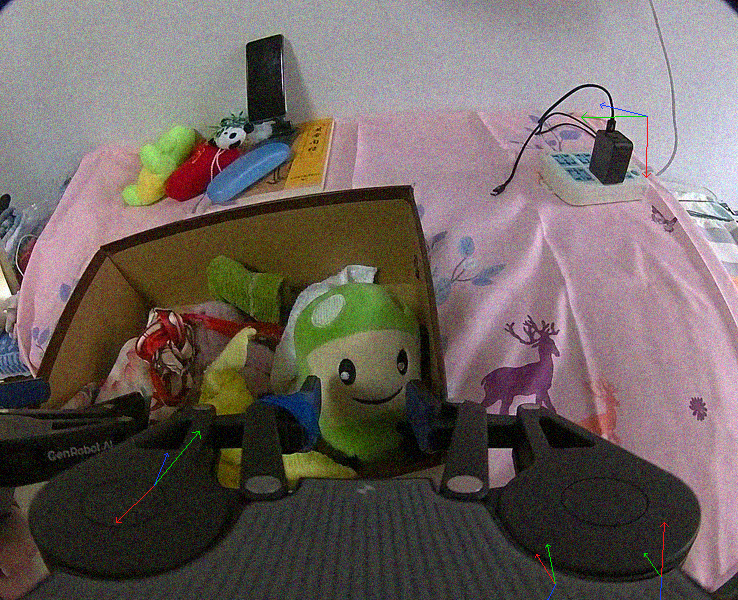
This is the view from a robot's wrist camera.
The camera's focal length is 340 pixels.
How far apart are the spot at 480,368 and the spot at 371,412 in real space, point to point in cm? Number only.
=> 12.7
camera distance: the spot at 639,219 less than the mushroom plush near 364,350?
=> No
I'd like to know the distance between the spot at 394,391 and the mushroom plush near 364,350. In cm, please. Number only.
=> 2.8
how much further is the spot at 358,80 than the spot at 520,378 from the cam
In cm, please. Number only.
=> 28.9
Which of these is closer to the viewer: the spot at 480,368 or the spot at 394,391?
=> spot at 394,391
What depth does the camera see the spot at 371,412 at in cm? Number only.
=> 18.0
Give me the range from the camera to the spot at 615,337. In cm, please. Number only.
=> 26.4
